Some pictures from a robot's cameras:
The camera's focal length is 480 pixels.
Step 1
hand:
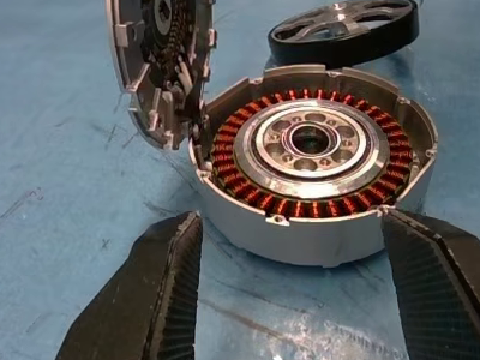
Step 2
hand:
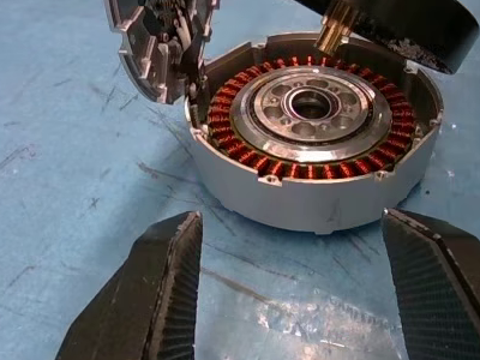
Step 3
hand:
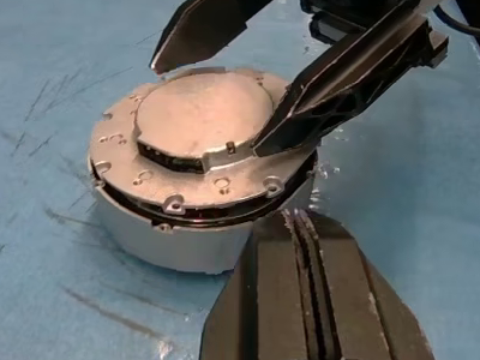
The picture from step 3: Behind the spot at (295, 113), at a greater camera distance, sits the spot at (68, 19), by 0.188 meters.
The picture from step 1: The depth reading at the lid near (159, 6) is 0.161 meters.
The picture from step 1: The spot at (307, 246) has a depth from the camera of 0.157 meters.
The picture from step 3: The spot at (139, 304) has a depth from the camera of 0.176 meters.
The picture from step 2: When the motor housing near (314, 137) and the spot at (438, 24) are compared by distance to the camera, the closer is the spot at (438, 24).
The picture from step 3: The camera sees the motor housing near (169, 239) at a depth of 0.167 meters.
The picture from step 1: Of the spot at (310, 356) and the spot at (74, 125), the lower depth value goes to the spot at (310, 356).
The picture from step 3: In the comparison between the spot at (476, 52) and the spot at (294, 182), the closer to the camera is the spot at (294, 182).
